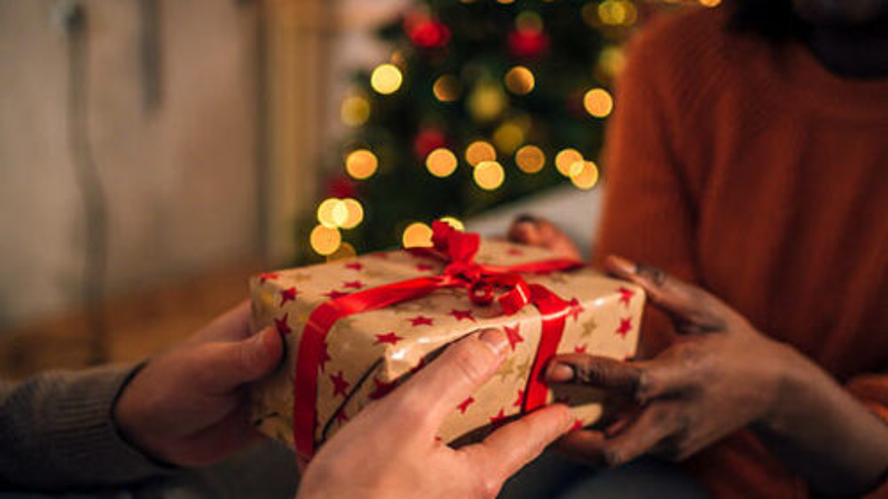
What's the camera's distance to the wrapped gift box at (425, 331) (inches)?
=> I'd estimate 18.0 inches.
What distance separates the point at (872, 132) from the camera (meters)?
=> Its depth is about 0.610 meters.
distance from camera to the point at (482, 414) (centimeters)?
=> 48.9 centimeters.
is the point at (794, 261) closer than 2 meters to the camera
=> Yes
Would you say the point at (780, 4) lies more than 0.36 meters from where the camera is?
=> Yes
